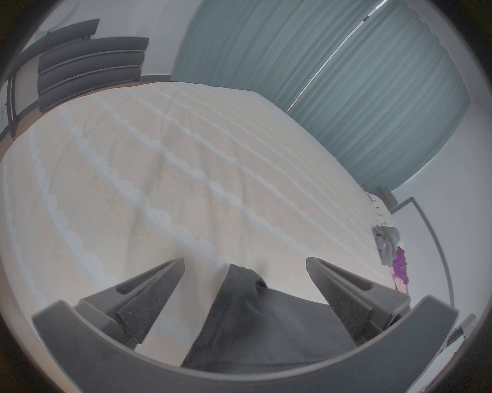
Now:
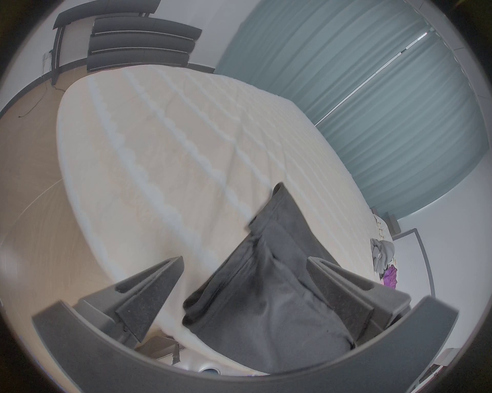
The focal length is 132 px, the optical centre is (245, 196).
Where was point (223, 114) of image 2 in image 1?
[132, 145]
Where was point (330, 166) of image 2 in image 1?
[313, 159]
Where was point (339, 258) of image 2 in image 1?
hidden
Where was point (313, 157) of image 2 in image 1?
[289, 156]
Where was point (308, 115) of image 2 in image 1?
[277, 104]
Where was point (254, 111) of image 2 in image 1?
[194, 118]
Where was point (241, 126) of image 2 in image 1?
[162, 155]
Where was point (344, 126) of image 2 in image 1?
[318, 107]
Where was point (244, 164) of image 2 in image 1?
[158, 238]
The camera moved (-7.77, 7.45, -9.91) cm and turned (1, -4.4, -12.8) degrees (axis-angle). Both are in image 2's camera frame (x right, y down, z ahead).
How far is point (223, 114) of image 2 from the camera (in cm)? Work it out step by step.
Same point in image 1: (132, 145)
Lens distortion: too large to triangulate
Depth by eye ≈ 25.3 cm
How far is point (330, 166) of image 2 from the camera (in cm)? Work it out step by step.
Same point in image 1: (313, 159)
Lens distortion: too large to triangulate
Depth by eye ≈ 59.5 cm
